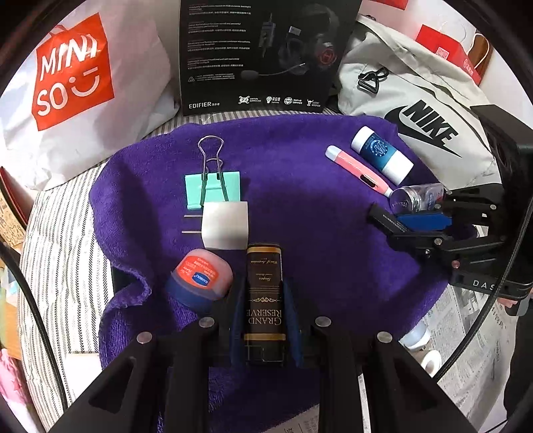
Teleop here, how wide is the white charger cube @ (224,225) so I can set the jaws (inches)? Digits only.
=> 1.1
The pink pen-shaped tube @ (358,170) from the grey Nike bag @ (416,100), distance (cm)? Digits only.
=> 17.7
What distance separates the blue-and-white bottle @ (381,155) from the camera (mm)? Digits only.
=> 188
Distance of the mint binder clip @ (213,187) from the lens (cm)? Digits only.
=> 14.4
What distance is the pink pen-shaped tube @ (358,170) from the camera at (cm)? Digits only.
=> 18.7
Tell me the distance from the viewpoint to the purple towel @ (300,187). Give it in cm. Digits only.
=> 17.6
